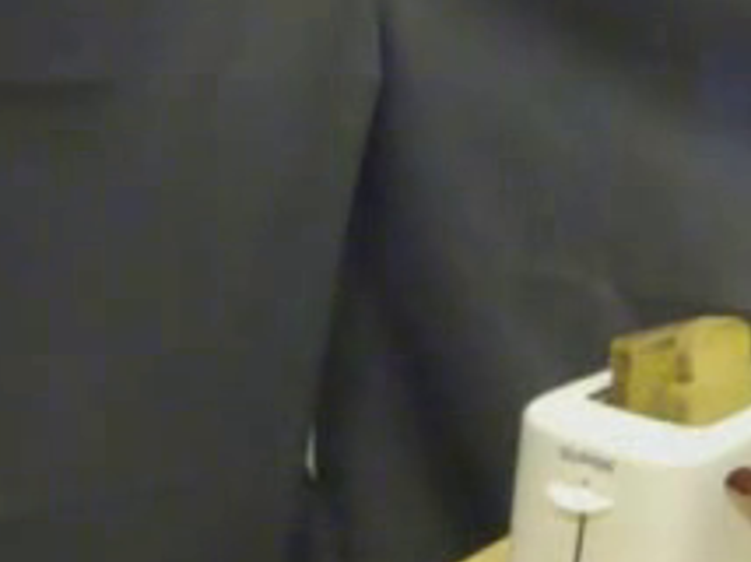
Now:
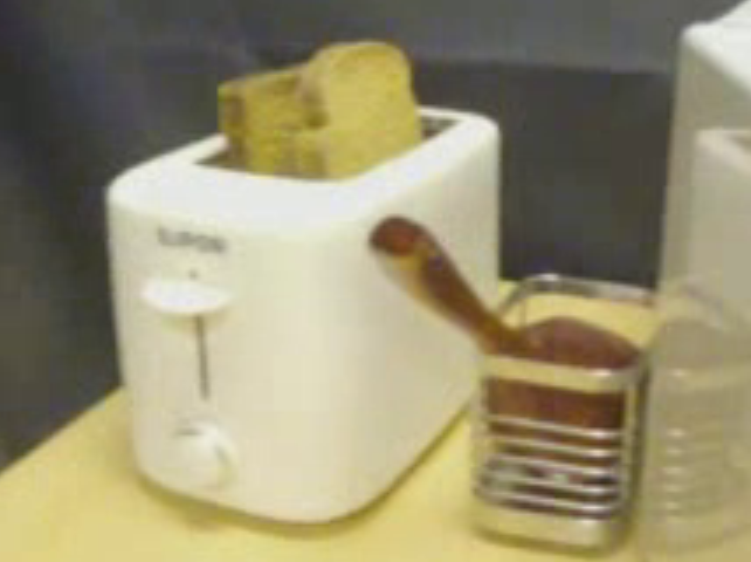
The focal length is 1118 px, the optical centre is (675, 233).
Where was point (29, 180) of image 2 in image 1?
[403, 360]
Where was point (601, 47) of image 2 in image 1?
out of view
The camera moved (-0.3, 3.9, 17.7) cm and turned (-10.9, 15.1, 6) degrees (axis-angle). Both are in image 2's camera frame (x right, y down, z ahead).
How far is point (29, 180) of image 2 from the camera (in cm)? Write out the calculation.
Match in image 1: (403, 360)
Lens distortion: too large to triangulate
Depth by eye ≈ 86.8 cm
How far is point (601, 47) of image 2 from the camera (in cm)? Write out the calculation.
Match in image 1: out of view, so can't triangulate
Depth by eye ≈ 84.3 cm
